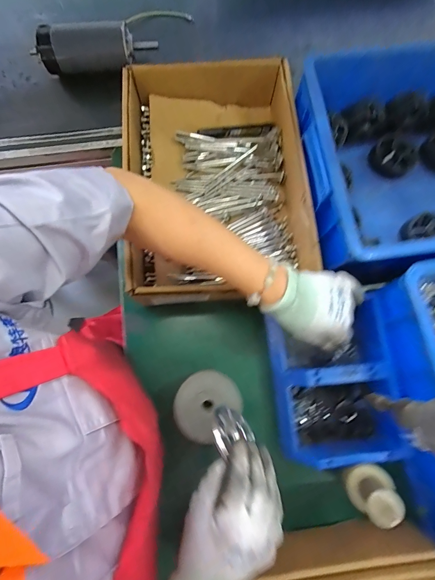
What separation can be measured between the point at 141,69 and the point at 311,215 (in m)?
0.348

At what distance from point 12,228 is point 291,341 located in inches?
15.59

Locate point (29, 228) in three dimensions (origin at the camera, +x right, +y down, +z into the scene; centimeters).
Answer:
(-13.7, -4.5, 21.8)

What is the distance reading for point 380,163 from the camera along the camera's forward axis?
53.3cm

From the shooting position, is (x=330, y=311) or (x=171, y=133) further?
(x=171, y=133)

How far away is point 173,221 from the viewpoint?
0.308m

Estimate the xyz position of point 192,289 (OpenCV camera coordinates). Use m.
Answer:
(-0.033, -0.001, 0.399)

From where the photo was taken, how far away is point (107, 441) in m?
0.248

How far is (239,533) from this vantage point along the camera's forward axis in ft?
0.882

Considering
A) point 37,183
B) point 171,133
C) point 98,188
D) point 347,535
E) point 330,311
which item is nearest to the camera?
point 37,183

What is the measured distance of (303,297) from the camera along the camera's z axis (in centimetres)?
34.5

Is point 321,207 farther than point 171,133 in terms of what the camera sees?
No

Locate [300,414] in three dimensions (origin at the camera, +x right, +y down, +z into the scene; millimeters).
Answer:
(123, 185, 461)

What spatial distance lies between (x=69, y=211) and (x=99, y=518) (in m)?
0.229

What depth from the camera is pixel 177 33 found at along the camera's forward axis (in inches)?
25.23

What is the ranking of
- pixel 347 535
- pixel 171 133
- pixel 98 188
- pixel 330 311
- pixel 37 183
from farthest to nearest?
1. pixel 171 133
2. pixel 347 535
3. pixel 330 311
4. pixel 98 188
5. pixel 37 183

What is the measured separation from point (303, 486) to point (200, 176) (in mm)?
495

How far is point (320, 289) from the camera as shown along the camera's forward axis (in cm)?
35.5

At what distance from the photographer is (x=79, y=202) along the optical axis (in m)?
0.252

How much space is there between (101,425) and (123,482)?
5.3cm

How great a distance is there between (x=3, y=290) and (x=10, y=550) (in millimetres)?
145

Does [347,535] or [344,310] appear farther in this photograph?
[347,535]

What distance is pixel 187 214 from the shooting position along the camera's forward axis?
30.7 centimetres
